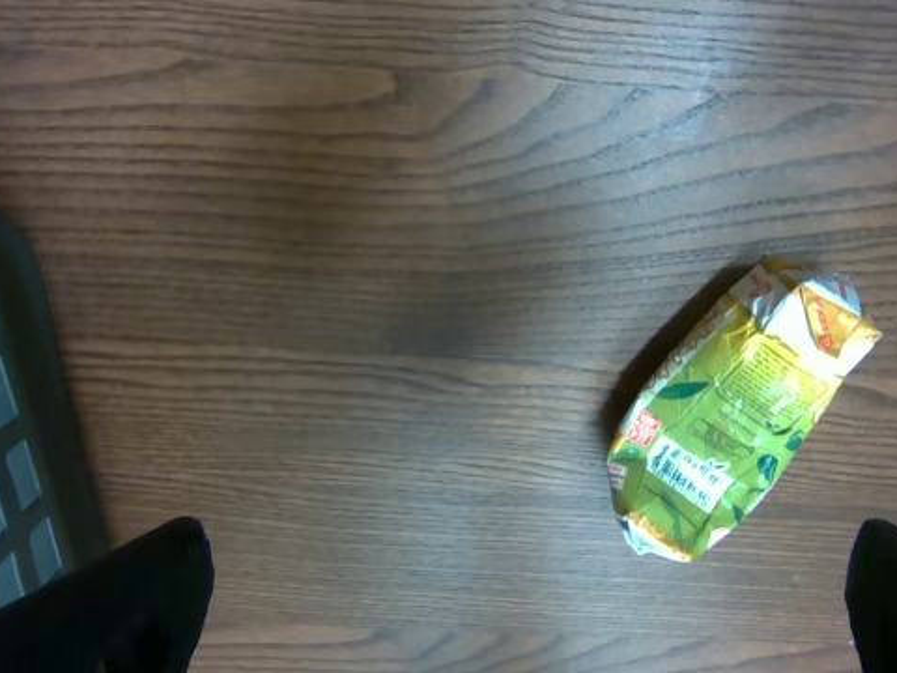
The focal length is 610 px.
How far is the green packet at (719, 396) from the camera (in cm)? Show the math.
Physical size: about 6.4 cm
Opposite edges: (670, 357), (793, 455)
Size in the image = sqrt((793 - 670)^2 + (455 - 357)^2) = 157 px
Distance = focal length * physical size / size in the image = 610 * 6.4 / 157 = 24.9 cm
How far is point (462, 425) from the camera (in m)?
0.297
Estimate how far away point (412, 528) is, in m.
0.317
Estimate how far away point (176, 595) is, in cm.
8.6
